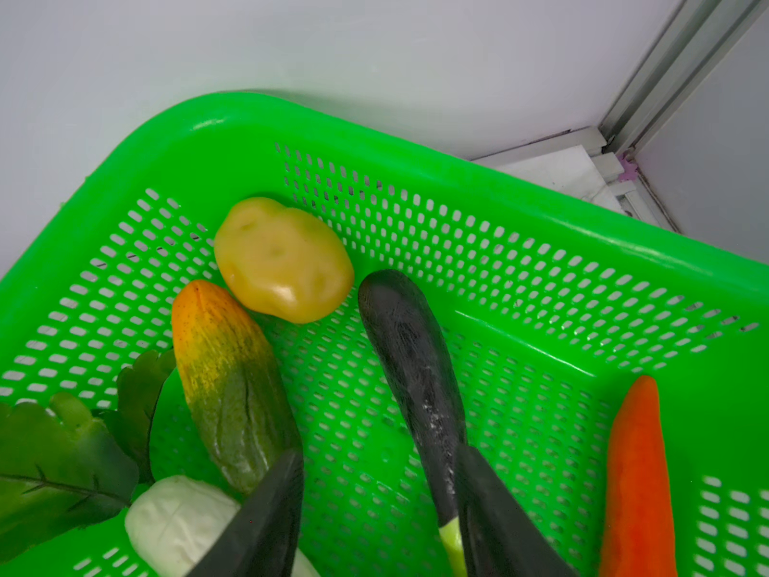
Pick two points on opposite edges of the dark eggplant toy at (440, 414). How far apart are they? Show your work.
Physical size ≈ 3.1 cm
Endpoints: (408, 426), (463, 407)
Apparent size = √((463 − 408)² + (426 − 407)²) = 58 px
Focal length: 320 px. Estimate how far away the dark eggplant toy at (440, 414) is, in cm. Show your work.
Distance = focal length × physical size / apparent size = 320 × 3.1 / 58 = 17.1 cm
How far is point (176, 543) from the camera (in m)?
0.149
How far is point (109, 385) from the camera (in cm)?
18.8
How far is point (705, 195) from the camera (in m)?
0.253
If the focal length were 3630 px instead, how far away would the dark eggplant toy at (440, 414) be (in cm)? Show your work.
Distance = focal length × physical size / apparent size = 3630 × 3.1 / 58 = 194.0 cm
